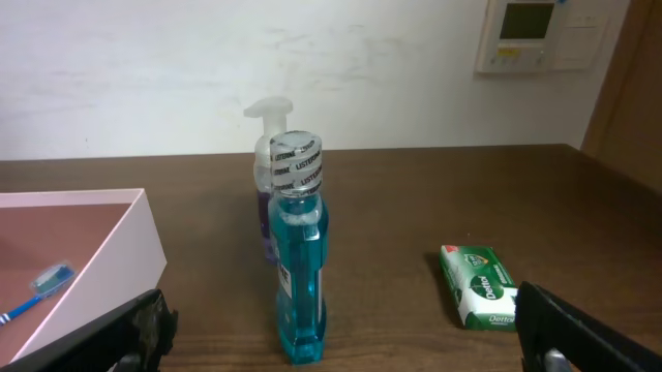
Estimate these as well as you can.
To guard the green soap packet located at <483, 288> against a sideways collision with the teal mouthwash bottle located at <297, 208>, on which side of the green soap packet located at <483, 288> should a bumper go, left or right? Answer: left
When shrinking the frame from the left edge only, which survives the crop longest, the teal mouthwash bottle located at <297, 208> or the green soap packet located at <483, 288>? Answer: the green soap packet
